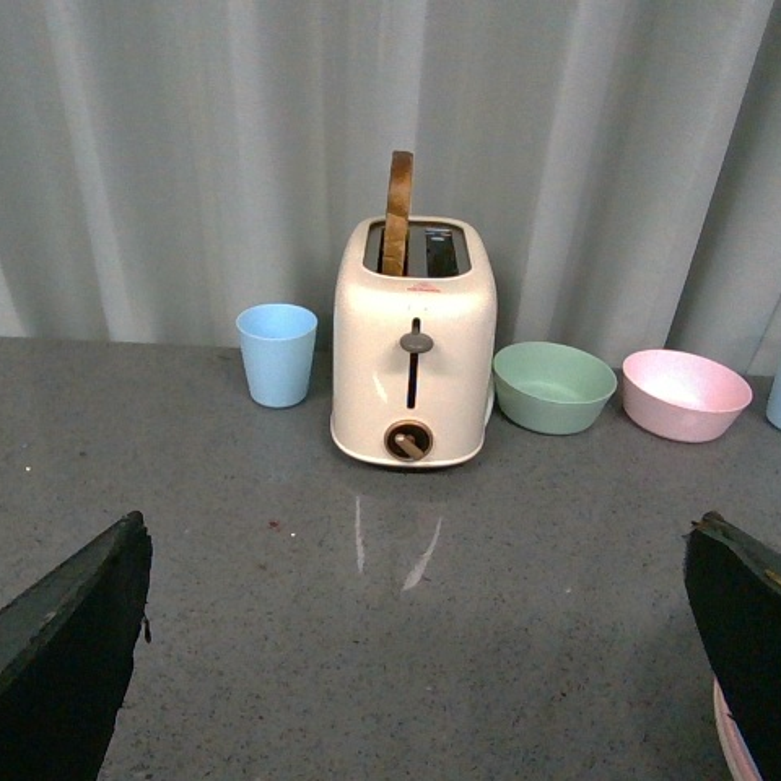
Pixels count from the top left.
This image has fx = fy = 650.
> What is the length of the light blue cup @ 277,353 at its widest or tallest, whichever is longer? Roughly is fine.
4 inches
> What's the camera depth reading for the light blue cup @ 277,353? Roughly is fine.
24 inches
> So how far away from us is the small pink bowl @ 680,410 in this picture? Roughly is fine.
24 inches
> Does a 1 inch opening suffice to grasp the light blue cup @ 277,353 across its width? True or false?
false
